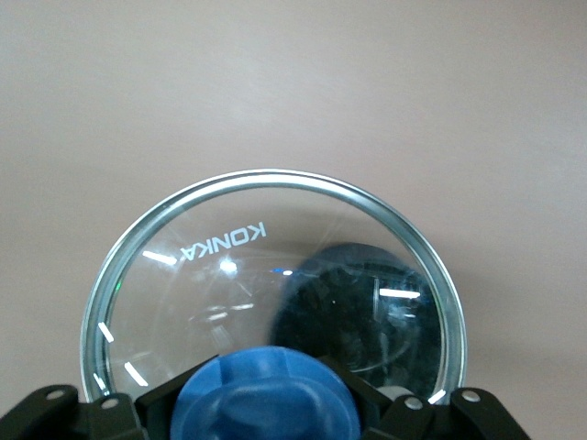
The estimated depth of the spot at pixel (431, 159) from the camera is 0.361 meters.
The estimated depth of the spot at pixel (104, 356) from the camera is 0.179 meters.
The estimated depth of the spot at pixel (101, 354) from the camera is 0.178 meters.
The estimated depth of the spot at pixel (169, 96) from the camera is 0.354 meters.
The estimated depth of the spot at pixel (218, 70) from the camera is 0.349 meters.
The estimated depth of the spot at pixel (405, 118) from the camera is 0.355 meters.
